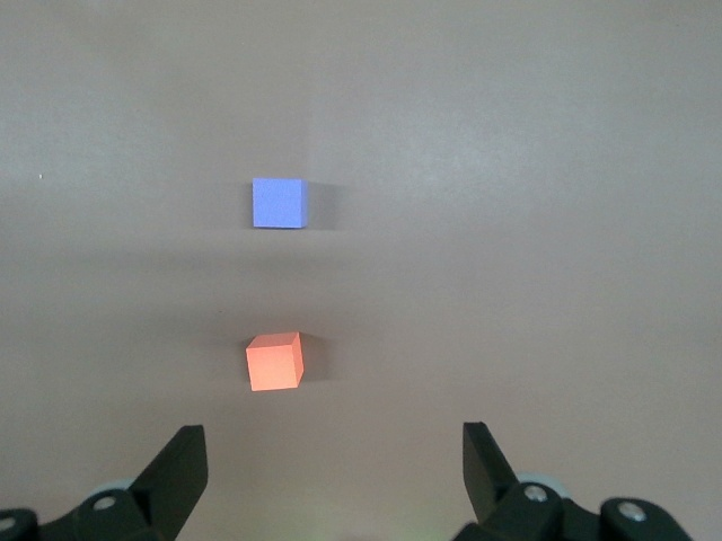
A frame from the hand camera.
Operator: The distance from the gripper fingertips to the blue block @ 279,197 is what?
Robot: Approx. 41.6 cm
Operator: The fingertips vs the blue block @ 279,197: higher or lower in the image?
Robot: Lower
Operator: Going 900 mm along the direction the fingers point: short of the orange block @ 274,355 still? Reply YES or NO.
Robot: NO
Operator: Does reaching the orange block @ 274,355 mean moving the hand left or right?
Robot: Left
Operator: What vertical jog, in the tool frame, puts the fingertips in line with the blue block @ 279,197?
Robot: Up: 10.7 cm
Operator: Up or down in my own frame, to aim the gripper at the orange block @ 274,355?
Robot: Down
